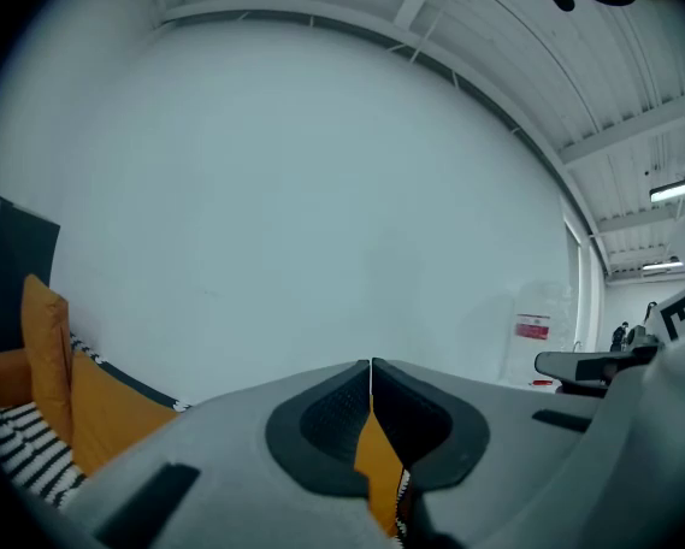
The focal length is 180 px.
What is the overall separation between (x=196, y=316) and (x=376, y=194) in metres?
0.678

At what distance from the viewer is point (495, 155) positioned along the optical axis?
77.1 cm

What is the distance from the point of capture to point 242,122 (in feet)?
1.674

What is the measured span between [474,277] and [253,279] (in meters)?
0.818

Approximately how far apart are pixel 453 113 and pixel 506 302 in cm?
110.3

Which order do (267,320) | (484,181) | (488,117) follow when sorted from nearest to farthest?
(267,320), (484,181), (488,117)

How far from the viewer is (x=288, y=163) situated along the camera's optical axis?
535mm

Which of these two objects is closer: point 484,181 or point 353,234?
point 353,234

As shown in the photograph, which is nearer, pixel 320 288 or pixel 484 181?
pixel 320 288

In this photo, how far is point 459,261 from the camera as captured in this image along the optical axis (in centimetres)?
63.5

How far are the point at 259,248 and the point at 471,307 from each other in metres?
0.802

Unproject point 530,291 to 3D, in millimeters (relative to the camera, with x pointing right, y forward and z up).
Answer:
(823, 564, -84)

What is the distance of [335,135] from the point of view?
573mm

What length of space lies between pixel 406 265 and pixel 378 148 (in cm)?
46.1

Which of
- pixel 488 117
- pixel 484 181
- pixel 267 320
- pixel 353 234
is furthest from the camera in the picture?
pixel 488 117

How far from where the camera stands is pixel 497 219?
71.2cm

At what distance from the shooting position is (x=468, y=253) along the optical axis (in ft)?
2.132

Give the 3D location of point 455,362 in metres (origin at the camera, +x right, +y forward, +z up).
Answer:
(0.440, 0.602, -0.358)

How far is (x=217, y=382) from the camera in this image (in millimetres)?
449

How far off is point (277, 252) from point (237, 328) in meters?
0.243

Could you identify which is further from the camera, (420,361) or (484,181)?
(484,181)

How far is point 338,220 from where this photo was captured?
0.555 meters

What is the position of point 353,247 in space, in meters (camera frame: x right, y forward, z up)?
(0.033, 0.558, 0.084)
